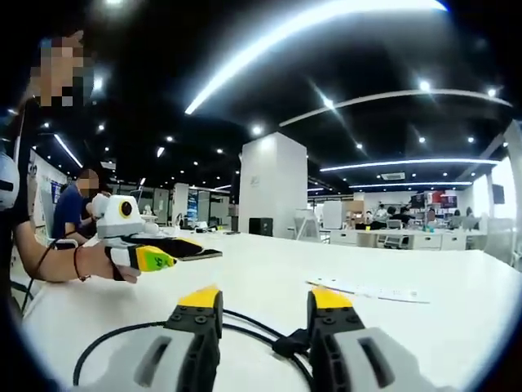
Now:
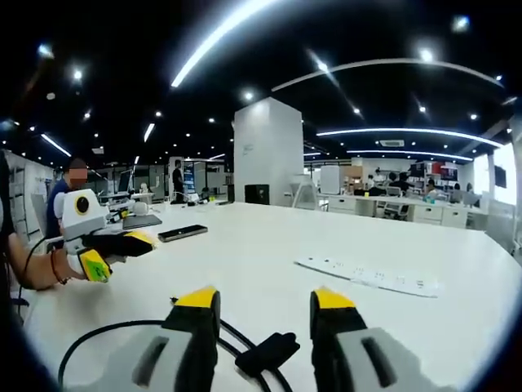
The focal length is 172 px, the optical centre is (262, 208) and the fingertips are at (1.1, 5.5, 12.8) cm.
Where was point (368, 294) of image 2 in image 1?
[369, 303]
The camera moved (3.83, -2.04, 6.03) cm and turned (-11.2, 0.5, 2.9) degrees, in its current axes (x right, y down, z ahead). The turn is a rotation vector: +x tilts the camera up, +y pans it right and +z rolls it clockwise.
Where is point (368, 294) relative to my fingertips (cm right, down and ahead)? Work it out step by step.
In image 1: (369, 303)
Lens distortion: too large to triangulate
Depth by eye ~ 20.5 cm
Right of the camera ~ 16.2 cm
Down from the camera ~ 13.2 cm
From the fingertips = (right, down, depth) - fingertips = (16.2, 13.2, 20.5) - (1.1, 5.5, 12.8) = (15.1, 7.7, 7.7) cm
Between the fingers? no
